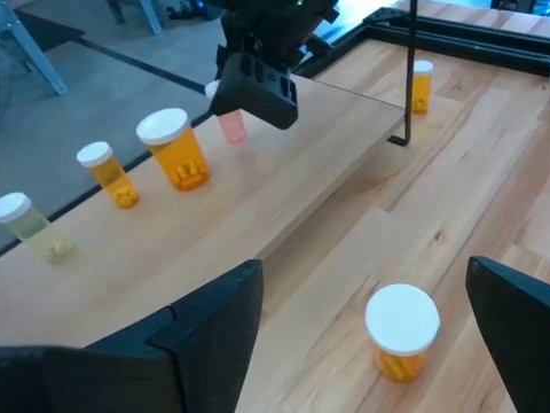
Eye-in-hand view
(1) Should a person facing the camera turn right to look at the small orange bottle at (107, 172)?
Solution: yes
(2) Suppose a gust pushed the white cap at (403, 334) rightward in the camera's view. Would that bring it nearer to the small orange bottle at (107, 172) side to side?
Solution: no
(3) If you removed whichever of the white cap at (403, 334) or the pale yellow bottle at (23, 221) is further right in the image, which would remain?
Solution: the pale yellow bottle
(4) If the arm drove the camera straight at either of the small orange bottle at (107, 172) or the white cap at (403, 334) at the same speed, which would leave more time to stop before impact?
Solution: the small orange bottle
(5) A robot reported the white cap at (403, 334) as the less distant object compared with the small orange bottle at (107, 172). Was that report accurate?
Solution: yes
